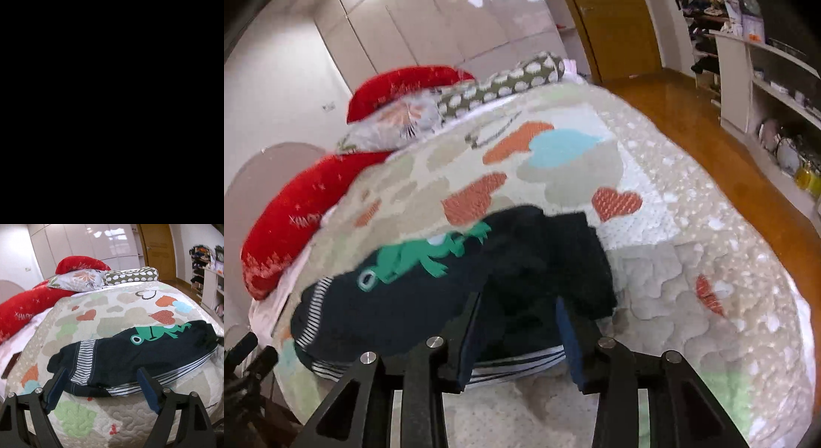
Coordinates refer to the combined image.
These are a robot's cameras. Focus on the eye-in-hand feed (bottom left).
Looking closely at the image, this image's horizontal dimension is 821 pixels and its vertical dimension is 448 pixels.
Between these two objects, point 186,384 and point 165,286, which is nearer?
point 186,384

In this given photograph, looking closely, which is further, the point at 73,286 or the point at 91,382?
the point at 73,286

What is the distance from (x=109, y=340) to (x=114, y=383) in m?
0.115

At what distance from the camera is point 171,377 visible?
0.168 meters

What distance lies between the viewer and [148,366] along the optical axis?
19.2 centimetres

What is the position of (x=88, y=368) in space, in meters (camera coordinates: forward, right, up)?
(0.213, -0.050, -0.070)

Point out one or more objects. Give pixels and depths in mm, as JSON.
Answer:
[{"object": "heart-patterned quilt", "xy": [120, 306], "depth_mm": 432}, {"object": "navy frog-print pants", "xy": [120, 358], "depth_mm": 220}]

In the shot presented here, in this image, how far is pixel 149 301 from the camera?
1.388 feet

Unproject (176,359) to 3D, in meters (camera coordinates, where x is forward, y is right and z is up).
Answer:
(0.192, 0.137, -0.047)

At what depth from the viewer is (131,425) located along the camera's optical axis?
0.133 meters

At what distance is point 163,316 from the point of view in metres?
0.334

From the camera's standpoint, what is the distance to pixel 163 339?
24.5 centimetres

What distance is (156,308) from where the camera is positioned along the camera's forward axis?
0.379 metres

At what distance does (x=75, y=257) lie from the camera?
647mm

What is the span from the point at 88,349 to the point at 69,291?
637 millimetres

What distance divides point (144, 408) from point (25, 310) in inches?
30.95

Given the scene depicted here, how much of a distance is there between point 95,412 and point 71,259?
3.044 ft
